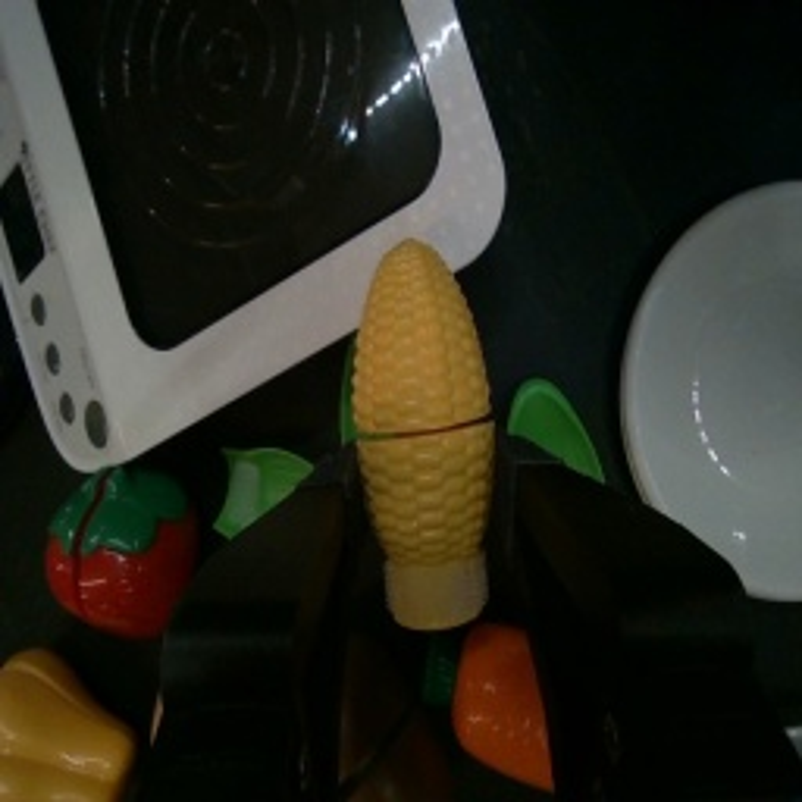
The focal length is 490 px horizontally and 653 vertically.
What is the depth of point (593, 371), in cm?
18.2
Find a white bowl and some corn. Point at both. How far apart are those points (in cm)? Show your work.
White bowl: at (712, 390), depth ≈ 17.4 cm
Corn: at (421, 396), depth ≈ 11.6 cm
Difference in the image plane ≈ 10.6 cm
Depth difference = 17.4 - 11.6 = 5.8 cm
Distance = √(difference in the image plane² + depth difference²) = √(10.6² + 5.8²) = 12.1 cm
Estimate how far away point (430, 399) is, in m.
0.116
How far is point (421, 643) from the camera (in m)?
0.189
